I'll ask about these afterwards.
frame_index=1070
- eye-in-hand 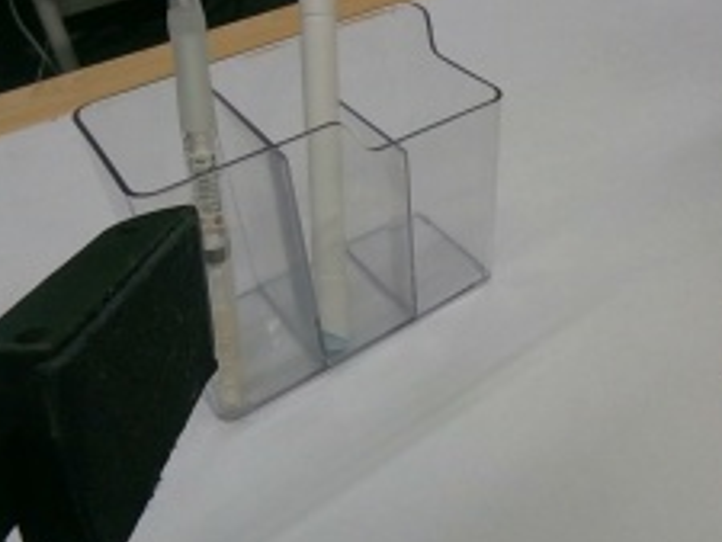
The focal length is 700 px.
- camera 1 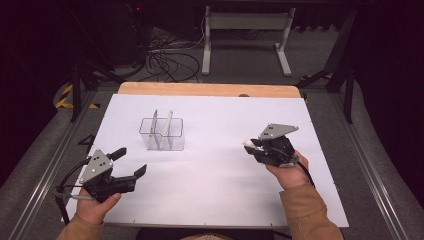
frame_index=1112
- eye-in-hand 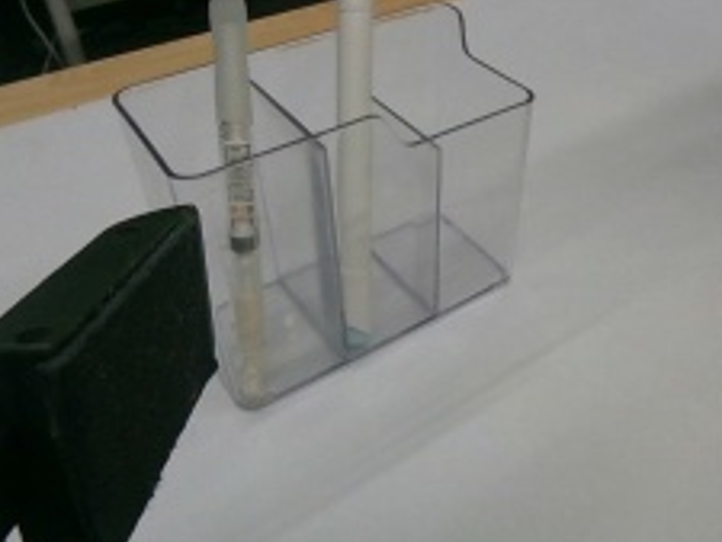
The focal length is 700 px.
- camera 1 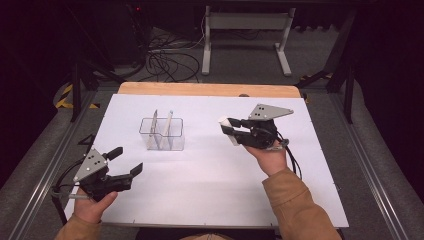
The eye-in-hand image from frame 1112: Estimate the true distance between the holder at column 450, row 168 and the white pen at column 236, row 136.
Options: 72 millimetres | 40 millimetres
72 millimetres
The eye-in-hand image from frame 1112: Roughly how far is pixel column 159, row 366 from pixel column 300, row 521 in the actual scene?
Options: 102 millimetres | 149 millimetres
149 millimetres
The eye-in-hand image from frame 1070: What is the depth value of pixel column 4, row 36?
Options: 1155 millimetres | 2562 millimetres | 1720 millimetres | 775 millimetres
1720 millimetres
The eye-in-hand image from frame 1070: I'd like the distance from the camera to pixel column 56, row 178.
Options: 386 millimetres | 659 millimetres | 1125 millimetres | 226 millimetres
386 millimetres
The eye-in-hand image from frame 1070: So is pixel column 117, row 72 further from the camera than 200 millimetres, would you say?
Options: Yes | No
Yes
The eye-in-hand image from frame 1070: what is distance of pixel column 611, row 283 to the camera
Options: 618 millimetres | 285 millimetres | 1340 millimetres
285 millimetres
